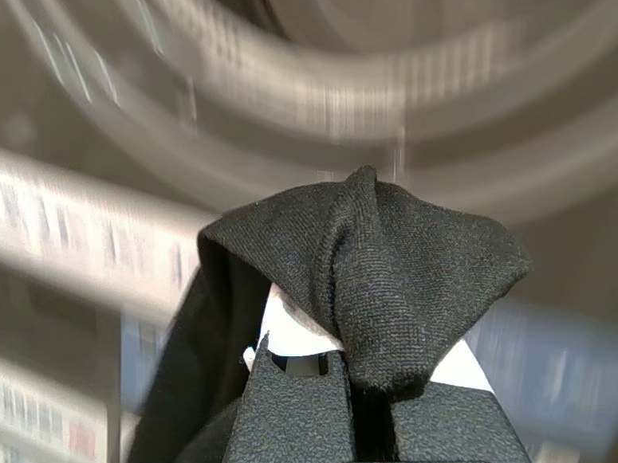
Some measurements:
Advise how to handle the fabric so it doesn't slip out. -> Keep a firm pinch on the bunched fabric and move it smoothly so it doesn't slip or snag.
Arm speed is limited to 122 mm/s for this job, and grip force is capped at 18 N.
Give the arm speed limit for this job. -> The arm speed limit is 122 mm/s.
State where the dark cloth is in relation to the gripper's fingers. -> Draped over and between them
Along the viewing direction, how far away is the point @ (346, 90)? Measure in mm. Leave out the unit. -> 355
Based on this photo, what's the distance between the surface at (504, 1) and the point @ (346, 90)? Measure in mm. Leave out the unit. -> 109
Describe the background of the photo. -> Blurred, with pale curved bands
